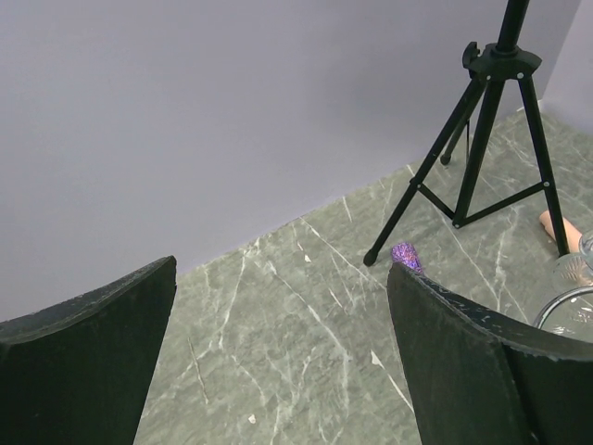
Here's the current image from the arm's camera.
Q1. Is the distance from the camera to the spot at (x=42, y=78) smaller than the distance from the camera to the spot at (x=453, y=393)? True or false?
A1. false

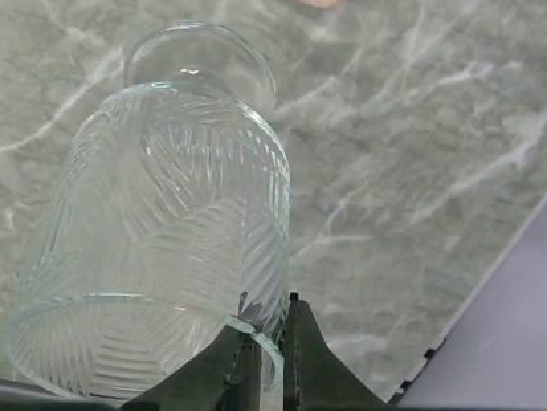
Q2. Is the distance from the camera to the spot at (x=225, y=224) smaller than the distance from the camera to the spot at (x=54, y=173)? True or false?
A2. true

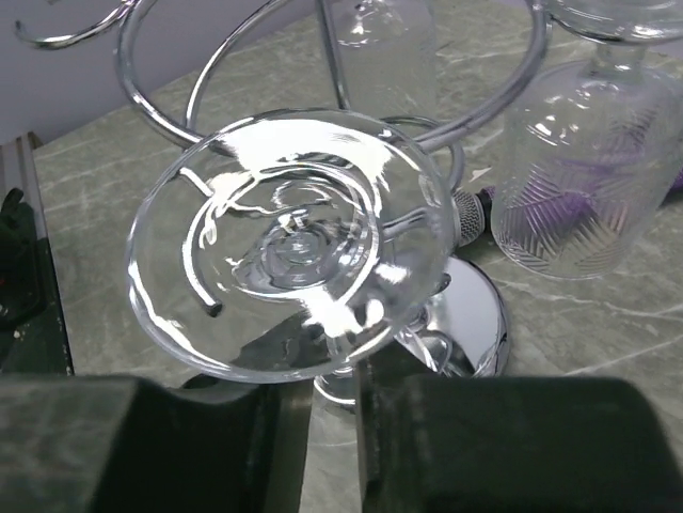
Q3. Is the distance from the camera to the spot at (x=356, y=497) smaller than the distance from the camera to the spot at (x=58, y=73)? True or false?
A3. true

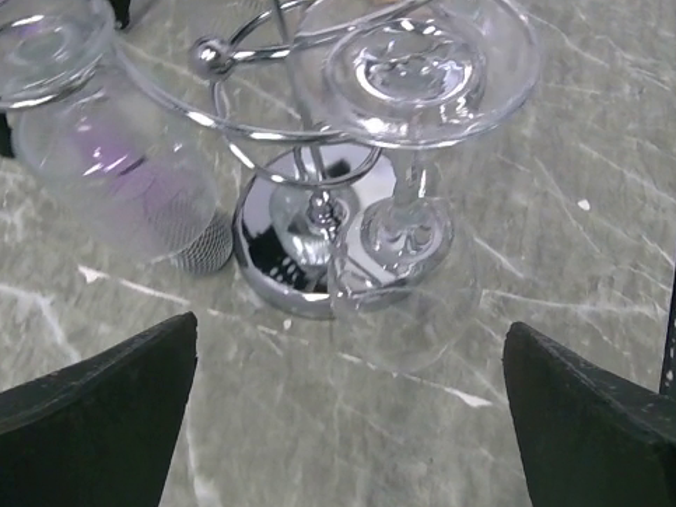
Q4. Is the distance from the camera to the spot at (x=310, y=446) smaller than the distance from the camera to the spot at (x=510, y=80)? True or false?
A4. false

